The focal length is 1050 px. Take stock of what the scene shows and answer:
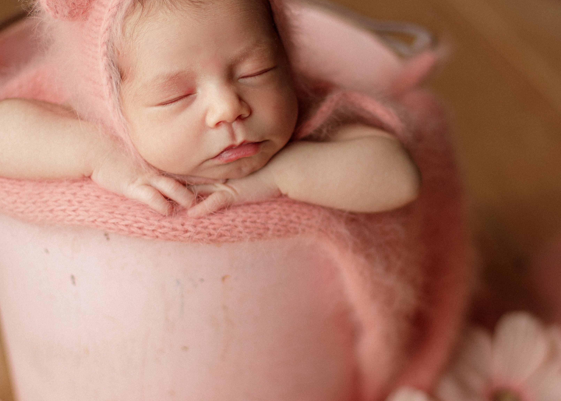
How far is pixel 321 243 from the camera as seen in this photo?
731 millimetres

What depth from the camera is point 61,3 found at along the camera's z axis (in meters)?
0.69

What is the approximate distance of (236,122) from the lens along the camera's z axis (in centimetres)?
71

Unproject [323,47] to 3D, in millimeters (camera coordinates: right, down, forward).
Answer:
(39, -140, 964)

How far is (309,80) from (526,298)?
1.31 feet

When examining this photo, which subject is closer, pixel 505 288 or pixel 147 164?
pixel 147 164

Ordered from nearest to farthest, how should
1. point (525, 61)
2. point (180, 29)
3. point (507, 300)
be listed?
point (180, 29) < point (507, 300) < point (525, 61)

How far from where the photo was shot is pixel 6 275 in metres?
0.78

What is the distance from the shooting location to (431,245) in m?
0.88

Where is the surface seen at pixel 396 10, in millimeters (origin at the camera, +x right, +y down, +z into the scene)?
(166, -272, 1508)

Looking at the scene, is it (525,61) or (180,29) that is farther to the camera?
(525,61)

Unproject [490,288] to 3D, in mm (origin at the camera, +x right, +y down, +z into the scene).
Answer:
(222, 93, 1106)

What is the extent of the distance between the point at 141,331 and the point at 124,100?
0.53 ft

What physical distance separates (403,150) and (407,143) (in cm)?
5

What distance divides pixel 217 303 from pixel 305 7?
0.35 m

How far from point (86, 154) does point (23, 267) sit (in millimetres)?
100

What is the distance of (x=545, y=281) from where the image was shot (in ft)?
3.55

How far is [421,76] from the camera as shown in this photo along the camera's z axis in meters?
0.88

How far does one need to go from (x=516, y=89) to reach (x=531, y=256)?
32 cm

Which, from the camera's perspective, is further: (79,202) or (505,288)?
(505,288)

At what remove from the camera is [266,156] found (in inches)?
29.0

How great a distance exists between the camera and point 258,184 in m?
0.72

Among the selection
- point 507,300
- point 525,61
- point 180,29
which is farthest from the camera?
point 525,61
